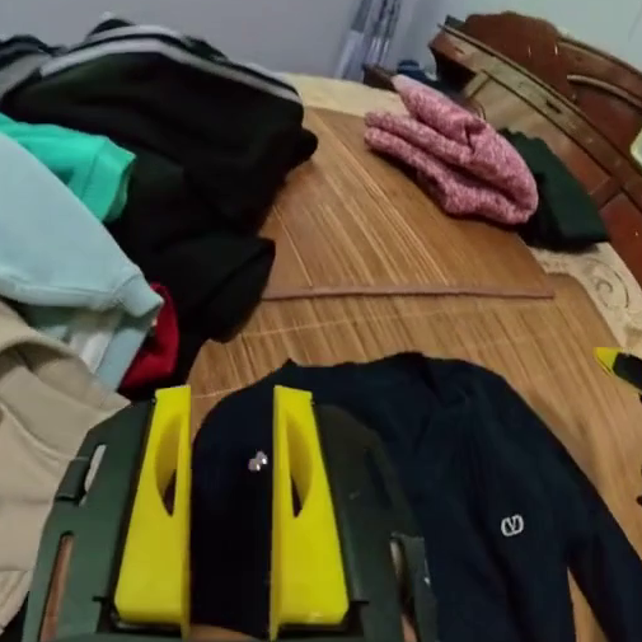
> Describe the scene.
A gripper with yellow fingers is held over a dark navy garment spread on a brown, wood-look surface. A pile of assorted clothes lies on the left, and folded pink and dark green items sit at the far right. Carved wooden furniture is visible in the upper right corner.
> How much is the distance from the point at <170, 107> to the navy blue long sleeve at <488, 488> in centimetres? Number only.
64.2
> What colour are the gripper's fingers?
Bright yellow
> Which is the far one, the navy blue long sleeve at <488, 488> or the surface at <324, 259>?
surface at <324, 259>
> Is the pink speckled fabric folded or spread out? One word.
Folded
